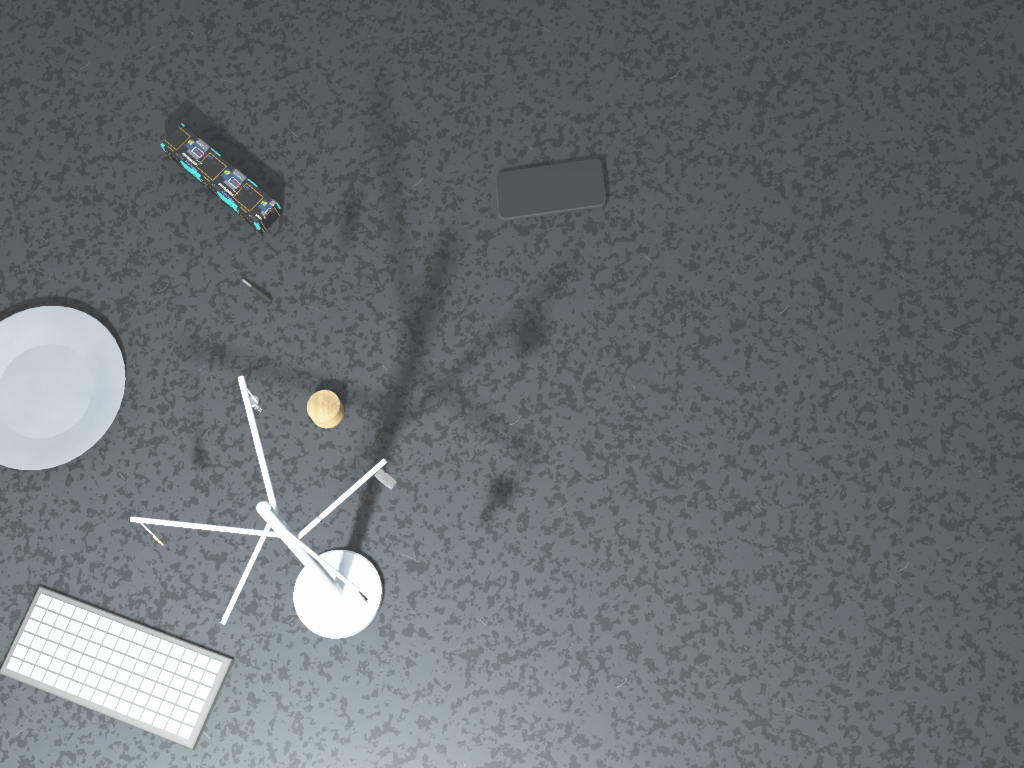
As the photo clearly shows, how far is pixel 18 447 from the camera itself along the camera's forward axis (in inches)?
131.74

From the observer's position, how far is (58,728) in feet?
10.51

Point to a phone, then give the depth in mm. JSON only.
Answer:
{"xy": [551, 189], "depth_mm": 3355}

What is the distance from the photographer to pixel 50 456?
10.919 feet

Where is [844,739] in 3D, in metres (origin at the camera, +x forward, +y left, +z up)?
(3.029, -0.425, -0.454)

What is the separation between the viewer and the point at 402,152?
342.3 centimetres

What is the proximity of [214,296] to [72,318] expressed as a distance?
0.21m

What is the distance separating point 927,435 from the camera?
3.15 m

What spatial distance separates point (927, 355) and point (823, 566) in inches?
12.81

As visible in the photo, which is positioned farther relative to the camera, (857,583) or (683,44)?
(683,44)

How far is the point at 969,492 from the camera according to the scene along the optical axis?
10.219 feet

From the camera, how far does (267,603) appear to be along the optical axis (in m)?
3.22

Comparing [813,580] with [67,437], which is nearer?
[813,580]

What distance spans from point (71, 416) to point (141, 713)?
0.45m

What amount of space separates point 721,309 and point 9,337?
1.02 m

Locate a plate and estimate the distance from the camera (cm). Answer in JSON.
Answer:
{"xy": [55, 386], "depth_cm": 337.7}

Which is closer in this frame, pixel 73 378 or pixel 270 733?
pixel 270 733

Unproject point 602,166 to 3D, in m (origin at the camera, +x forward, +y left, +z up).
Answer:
(3.356, -0.128, 0.308)

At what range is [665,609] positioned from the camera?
10.255 ft
